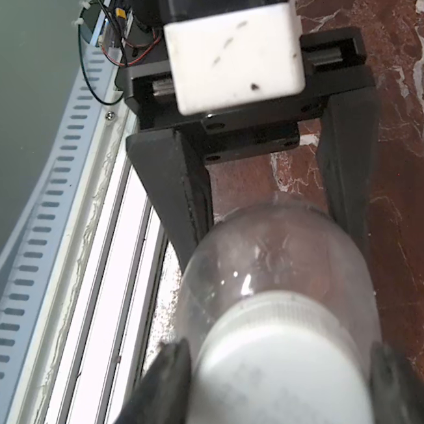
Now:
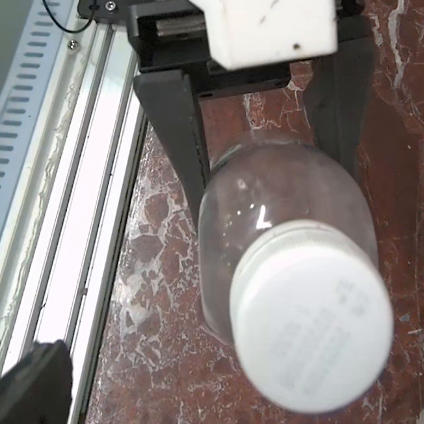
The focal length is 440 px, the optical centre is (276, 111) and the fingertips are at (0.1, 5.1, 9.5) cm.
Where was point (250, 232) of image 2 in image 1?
[227, 303]
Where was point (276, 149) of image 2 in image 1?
[270, 210]
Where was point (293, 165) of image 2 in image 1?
[280, 228]
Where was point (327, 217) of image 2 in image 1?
[308, 285]
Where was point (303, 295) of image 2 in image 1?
[265, 378]
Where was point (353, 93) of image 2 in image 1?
[355, 145]
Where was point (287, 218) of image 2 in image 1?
[265, 287]
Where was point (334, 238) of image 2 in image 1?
[306, 311]
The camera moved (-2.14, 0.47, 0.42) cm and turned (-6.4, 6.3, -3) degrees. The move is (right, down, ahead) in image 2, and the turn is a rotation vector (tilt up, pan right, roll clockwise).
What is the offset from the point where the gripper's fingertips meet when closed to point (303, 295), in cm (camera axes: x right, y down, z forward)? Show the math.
In image 1: (265, 378)
Lens distortion: small
Corrected for the turn = (265, 378) rotated by (6.4, -6.3, 3) degrees = (206, 315)
Disparity in x = 206 - 303 = -97 px
Pixels from centre = 206 - 276 = -70 px
Depth = (focal length * move right - pixels from centre * move ahead) / disparity = (440 * (-2.14) - (-70) * 0.42) / (-97) = (-941.6 - (-29.4)) / (-97) = -912.2 / (-97) = 9.4 cm
Right of the camera: about 0.6 cm
Down from the camera: about 3.7 cm
Offset = (right, down, depth) - fingertips = (0.6, 3.7, 9.4) - (0.1, 5.1, 9.5) = (0.5, -1.4, -0.1) cm
Would closing now pinch that exact spot? maybe
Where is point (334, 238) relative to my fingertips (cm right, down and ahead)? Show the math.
In image 1: (306, 311)
Lens distortion: small
Corrected for the turn = (306, 311) rotated by (6.4, -6.3, 3) degrees = (248, 254)
Disparity in x = 248 - 334 = -86 px
Pixels from centre = 248 - 276 = -28 px
Depth = (focal length * move right - pixels from centre * move ahead) / disparity = (440 * (-2.14) - (-28) * 0.42) / (-86) = (-941.6 - (-11.76)) / (-86) = -929.84 / (-86) = 10.8 cm
Right of the camera: about 1.4 cm
Down from the camera: about 2.9 cm
Offset = (right, down, depth) - fingertips = (1.4, 2.9, 10.8) - (0.1, 5.1, 9.5) = (1.3, -2.2, 1.3) cm
Would closing now pinch that exact spot? no
